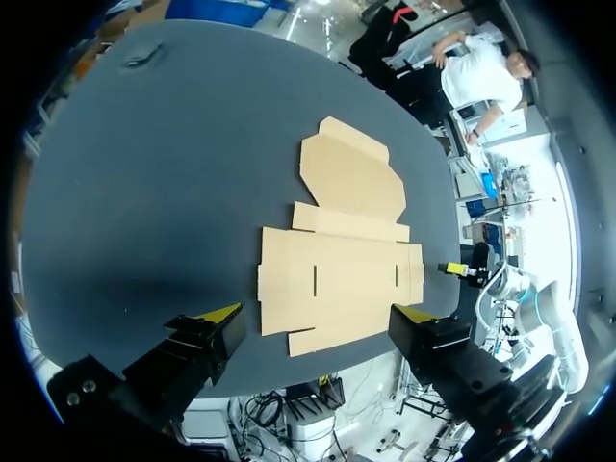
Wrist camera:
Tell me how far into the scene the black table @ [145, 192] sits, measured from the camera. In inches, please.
About 6.8 inches.
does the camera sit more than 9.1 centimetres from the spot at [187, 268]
Yes.
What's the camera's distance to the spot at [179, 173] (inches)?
About 7.8 inches.
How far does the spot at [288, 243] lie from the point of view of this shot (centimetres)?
About 27.0 centimetres.
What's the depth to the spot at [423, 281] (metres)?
About 0.451 metres.
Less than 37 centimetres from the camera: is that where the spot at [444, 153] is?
No.
